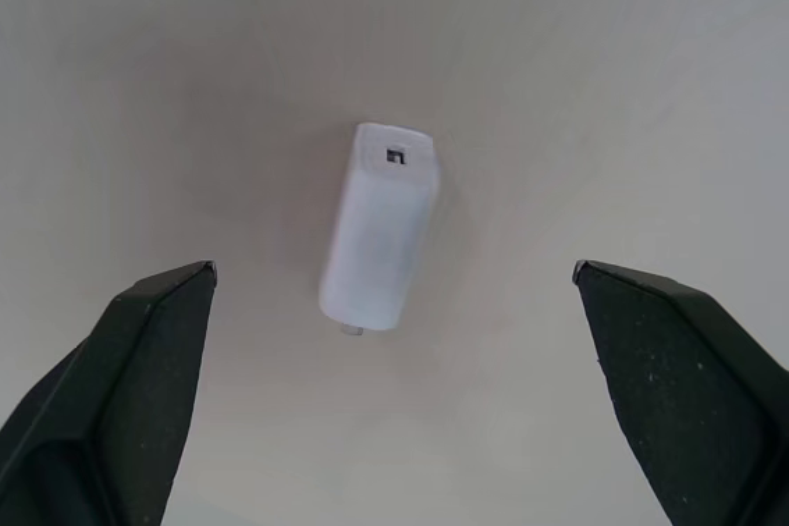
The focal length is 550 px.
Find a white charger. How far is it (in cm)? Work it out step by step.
Location: (380, 226)
Edges: (358, 327), (404, 128)
Size in pixels = sqrt((404 - 358)^2 + (327 - 128)^2) = 204 px
Real size: about 5.7 cm
Distance from the camera = focal length * real size / size in pixels = 550 * 5.7 / 204 = 15.4 cm
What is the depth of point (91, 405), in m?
0.060
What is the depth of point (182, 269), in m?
0.098
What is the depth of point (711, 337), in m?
0.070
